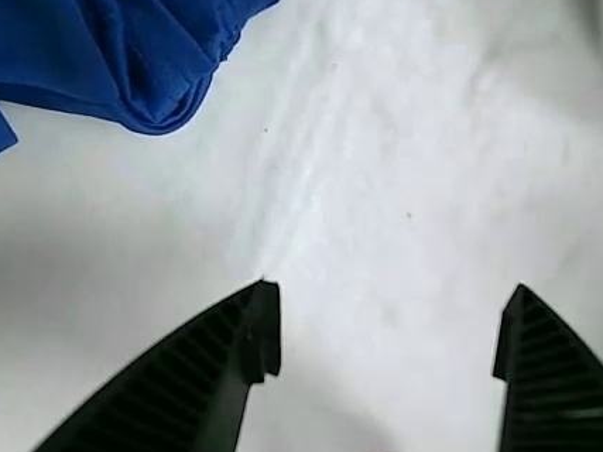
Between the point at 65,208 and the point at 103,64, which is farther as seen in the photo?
the point at 65,208

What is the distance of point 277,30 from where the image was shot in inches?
7.20

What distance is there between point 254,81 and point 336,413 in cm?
12.7

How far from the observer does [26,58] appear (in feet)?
0.53

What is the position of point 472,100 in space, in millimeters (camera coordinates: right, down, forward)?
(51, -38, 191)

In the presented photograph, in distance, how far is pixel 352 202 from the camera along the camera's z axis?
0.20m

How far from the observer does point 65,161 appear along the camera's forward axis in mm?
201

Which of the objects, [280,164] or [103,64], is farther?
[280,164]

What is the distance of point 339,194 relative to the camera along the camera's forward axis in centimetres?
20.4

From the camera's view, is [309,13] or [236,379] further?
[309,13]

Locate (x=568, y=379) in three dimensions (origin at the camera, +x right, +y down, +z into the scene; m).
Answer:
(0.041, 0.024, 0.099)

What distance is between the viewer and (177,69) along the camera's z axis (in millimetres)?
164

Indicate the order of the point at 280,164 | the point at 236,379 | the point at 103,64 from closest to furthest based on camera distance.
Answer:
the point at 236,379
the point at 103,64
the point at 280,164

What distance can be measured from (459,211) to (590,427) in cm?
12.1

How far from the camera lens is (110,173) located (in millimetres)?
202

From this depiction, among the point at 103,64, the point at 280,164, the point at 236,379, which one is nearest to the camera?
the point at 236,379

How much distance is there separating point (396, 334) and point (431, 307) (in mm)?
16

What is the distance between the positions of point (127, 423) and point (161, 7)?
10.9cm

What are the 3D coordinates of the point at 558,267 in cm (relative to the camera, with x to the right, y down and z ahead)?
(8.6, 1.4, 21.3)

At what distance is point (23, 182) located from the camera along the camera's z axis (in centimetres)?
20.4

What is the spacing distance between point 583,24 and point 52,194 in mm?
169

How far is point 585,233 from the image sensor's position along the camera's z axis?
8.18 inches

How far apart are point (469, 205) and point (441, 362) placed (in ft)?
0.20
